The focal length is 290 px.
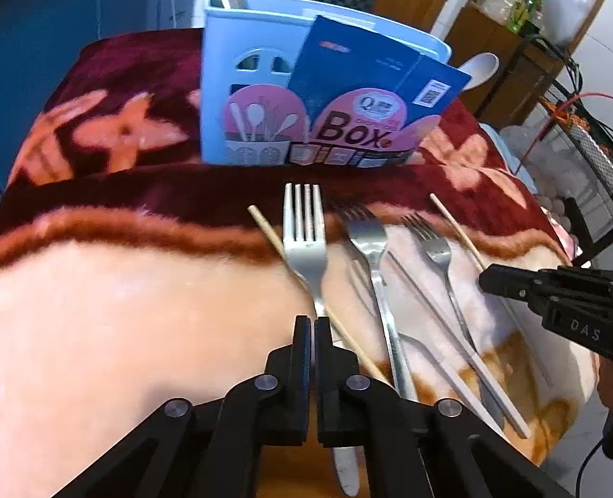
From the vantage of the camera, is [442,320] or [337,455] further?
[442,320]

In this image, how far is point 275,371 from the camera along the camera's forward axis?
3.55 inches

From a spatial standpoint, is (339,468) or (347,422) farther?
(339,468)

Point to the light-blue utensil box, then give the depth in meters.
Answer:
(245,82), 0.141 meters

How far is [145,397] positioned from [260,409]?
76 millimetres

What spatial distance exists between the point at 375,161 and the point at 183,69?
0.749 ft

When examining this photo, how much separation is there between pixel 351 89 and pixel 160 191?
0.132 metres

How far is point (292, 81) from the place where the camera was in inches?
5.50

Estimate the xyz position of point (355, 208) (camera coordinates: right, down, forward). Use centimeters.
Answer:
(3.3, -2.7, 19.1)

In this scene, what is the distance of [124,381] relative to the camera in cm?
10.9

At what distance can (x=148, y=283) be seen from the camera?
136 mm

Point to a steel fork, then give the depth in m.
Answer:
[305, 241], 0.156 m

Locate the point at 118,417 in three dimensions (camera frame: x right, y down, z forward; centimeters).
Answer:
(-8.9, 7.9, 9.9)

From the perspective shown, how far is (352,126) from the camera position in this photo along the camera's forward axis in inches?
6.97

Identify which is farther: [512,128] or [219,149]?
[512,128]

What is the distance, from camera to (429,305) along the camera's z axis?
0.553ft

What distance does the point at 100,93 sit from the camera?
20.4 centimetres

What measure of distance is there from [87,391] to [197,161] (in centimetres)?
16.7

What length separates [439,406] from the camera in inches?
2.61
